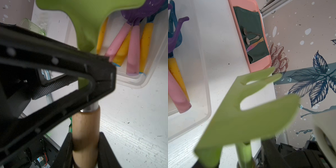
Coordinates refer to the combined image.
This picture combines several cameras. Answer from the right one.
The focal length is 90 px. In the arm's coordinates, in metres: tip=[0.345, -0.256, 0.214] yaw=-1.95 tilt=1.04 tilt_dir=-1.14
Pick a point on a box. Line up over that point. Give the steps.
Box: pixel (208, 101)
Spot straight below the gripper: (176, 117)
Error right in the picture ≈ 0.079 m
Error up in the picture ≈ 0.035 m
Picture right, in the arm's axes = (cos(yaw), sin(yaw)) = (cos(-1.95), sin(-1.95)) = (-0.370, -0.929)
Picture up, in the arm's axes = (-sin(yaw), cos(yaw)) = (0.929, -0.370)
Move = error right × picture right + error up × picture up = 0.079 × (-0.370, -0.929) + 0.035 × (0.929, -0.370) = (0.003, -0.086) m
Target = tip + move = (0.345, -0.256) + (0.003, -0.086) = (0.348, -0.342) m
Length of the move = √(0.003² + (-0.086)²) = 0.086 m
Lined up before moving (within 0.02 m)? 0.086 ≥ 0.02, so no
